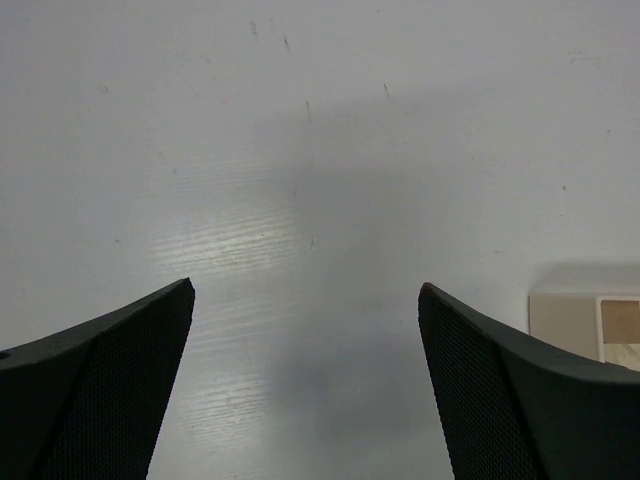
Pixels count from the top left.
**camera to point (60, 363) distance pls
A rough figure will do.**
about 75 millimeters

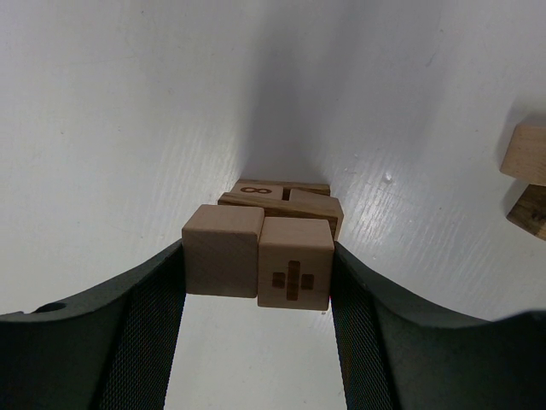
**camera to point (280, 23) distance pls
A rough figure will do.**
about 190 millimeters

